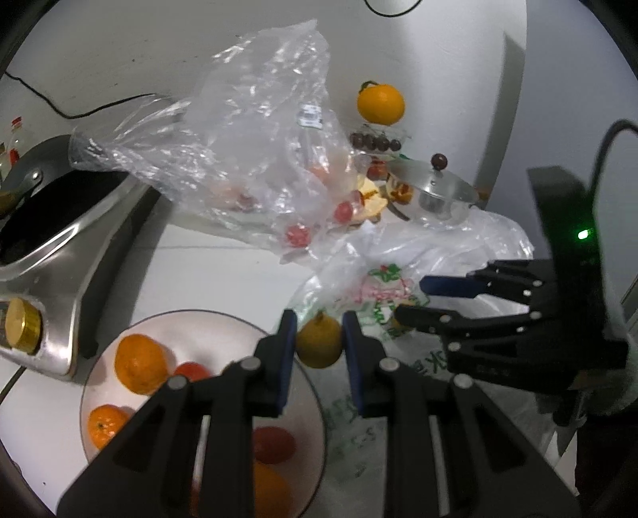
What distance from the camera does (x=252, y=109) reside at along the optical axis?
194 mm

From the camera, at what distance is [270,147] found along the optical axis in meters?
0.23

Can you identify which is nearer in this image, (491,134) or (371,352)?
(371,352)

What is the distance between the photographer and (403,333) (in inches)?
8.27

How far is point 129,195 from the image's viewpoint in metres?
0.21

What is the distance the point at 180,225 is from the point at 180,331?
0.20m

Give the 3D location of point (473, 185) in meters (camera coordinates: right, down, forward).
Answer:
(0.610, -0.283, 0.785)

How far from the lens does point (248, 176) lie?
0.794 feet

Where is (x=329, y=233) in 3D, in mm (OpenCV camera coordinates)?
(15, -29, 293)

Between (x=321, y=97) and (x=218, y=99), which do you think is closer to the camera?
(x=218, y=99)

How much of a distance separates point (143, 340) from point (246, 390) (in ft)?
0.37

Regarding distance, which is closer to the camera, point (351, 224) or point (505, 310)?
point (505, 310)

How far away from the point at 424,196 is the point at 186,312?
33.0 centimetres

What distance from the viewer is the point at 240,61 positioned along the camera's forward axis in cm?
15.3

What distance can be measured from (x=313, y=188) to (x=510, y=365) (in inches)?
9.28

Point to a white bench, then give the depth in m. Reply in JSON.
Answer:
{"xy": [223, 274], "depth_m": 0.248}

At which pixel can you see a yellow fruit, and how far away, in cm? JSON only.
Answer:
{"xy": [319, 346], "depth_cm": 10.5}

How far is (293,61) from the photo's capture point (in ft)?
0.65

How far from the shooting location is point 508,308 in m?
0.21

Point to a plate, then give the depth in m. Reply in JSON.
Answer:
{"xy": [191, 316], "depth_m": 0.167}
